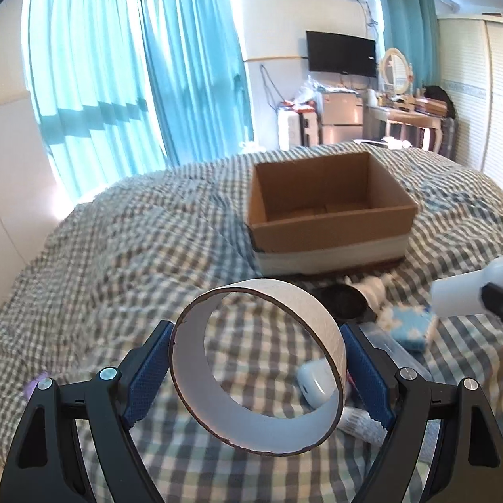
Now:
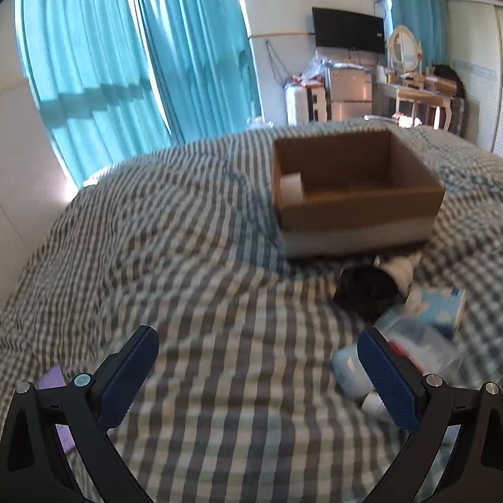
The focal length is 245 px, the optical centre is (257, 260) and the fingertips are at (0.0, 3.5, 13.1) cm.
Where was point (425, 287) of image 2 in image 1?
[397, 305]
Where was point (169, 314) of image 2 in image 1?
[145, 326]
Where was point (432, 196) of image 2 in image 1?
[405, 215]
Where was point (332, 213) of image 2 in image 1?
[302, 233]
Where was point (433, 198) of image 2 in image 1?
[406, 217]
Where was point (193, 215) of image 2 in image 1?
[176, 236]
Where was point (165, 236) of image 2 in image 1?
[149, 255]
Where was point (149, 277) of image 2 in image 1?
[132, 292]
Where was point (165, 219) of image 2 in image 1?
[151, 239]
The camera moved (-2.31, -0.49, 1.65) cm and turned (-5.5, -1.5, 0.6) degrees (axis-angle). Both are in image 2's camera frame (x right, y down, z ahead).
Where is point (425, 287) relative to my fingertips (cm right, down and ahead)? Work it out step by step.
Same point in image 1: (397, 305)
Lens distortion: too large to triangulate
Estimated depth: about 24.1 cm
Right of the camera: about 20.1 cm
Down from the camera: about 3.3 cm
From the fingertips = (right, down, depth) - fingertips = (20.1, 3.3, 24.1) - (0.0, 3.5, 13.1) = (20.1, -0.2, 11.0) cm
Would closing now pinch that exact spot? no
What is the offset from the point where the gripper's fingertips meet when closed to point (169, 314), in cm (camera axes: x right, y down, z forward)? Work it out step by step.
Same point in image 1: (145, 326)
Lens distortion: too large to triangulate
Estimated depth: about 19.9 cm
Right of the camera: about -7.6 cm
Down from the camera: about 4.7 cm
From the fingertips = (right, down, depth) - fingertips = (-7.6, 4.7, 19.9) - (0.0, 3.5, 13.1) = (-7.6, 1.2, 6.8) cm
Would closing now pinch that exact spot? no
